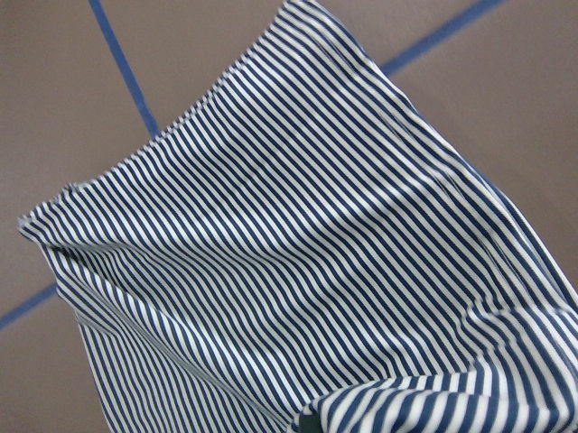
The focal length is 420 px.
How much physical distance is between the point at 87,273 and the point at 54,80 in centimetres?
18.2

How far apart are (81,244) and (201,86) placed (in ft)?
0.52

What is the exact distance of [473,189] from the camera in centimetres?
25.2

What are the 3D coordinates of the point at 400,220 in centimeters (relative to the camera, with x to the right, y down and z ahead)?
(7.0, 0.3, 26.5)

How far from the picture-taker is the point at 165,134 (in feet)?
1.07

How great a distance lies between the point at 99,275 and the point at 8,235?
0.11 m

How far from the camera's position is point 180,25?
0.34 meters

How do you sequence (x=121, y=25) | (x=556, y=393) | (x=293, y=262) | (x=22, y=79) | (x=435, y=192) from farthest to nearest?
1. (x=22, y=79)
2. (x=121, y=25)
3. (x=293, y=262)
4. (x=435, y=192)
5. (x=556, y=393)

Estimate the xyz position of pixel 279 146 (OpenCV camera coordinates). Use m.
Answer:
(-0.008, -0.049, 0.298)

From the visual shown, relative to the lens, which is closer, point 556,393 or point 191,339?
point 556,393

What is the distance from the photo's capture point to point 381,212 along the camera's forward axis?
268 millimetres

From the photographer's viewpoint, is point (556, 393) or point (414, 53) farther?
point (414, 53)

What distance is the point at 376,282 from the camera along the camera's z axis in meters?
0.27

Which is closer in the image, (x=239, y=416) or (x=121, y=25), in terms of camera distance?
(x=239, y=416)

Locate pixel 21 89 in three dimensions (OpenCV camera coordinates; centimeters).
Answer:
(-25.1, -11.7, 38.8)

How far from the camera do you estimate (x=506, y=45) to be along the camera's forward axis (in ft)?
0.86

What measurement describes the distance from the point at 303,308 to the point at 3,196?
0.30 meters

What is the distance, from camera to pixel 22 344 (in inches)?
13.95

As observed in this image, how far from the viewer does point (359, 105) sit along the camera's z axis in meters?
0.28

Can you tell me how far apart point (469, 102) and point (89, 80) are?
1.013 ft

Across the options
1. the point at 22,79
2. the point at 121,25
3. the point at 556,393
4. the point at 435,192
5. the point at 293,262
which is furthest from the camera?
the point at 22,79

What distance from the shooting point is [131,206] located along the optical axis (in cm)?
32.5

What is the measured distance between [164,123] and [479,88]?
230mm
